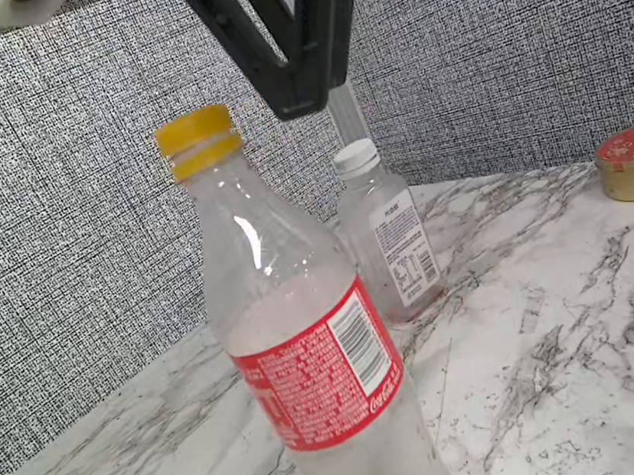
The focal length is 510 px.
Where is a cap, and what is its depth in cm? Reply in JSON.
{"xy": [202, 139], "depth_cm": 18.8}
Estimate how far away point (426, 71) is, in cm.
77.7
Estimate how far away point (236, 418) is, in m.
0.473
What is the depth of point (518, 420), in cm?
32.5
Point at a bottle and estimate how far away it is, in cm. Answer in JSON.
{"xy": [299, 330], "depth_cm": 17.9}
